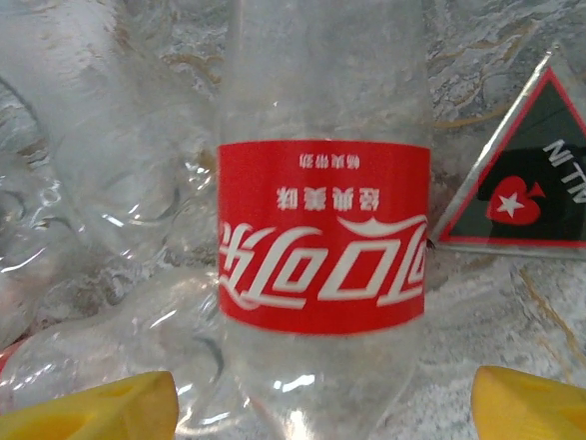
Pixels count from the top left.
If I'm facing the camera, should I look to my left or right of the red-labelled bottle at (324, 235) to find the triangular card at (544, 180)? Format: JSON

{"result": "left"}

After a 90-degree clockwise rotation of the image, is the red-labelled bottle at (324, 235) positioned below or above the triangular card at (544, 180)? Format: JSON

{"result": "above"}

